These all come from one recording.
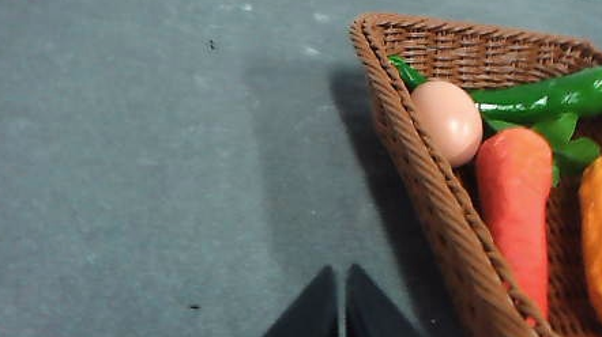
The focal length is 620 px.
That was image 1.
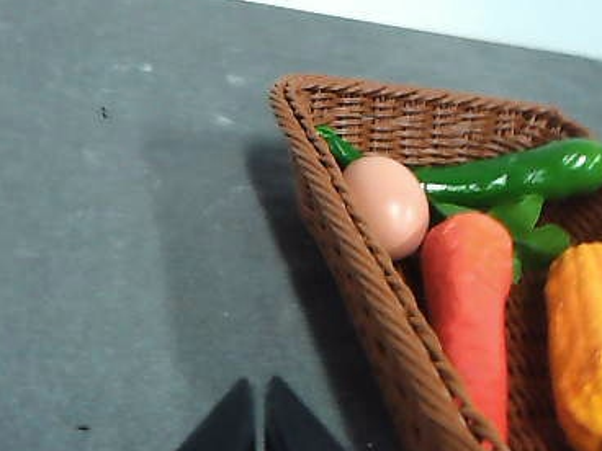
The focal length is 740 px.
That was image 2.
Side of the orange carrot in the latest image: right.
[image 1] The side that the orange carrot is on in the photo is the right.
